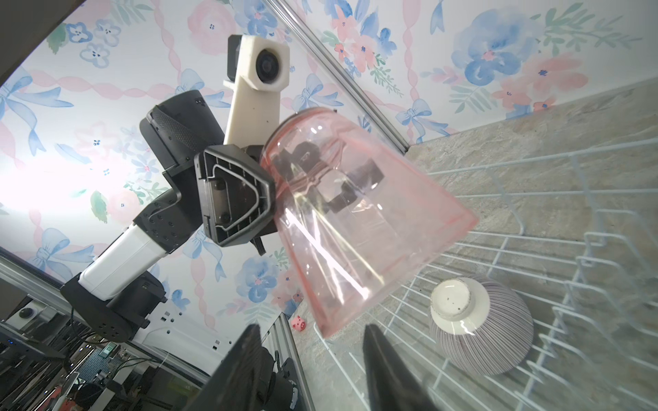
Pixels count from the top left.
From the camera, how far is the spot at pixel (268,166) in mm? 120 millimeters, roughly.
Need depth of the spot at pixel (553,122) from the camera. Report lengths in mm. Looks like 420 millimeters.
Camera distance of the spot at pixel (227,289) in mm? The spot at pixel (227,289) sits about 742 millimeters away.
Which one is farther, camera-wise: the spot at pixel (128,159) or the spot at pixel (558,74)? The spot at pixel (128,159) lies farther out.
What's the range from the camera to the spot at pixel (107,79) in mm? Somewhere near 612 millimeters.
How far is the spot at pixel (558,74) from the spot at pixel (122,82) in mm? That's roughly 989 millimeters.
What is the distance between the camera and the spot at pixel (122,82) in mm? 622 millimeters from the camera.
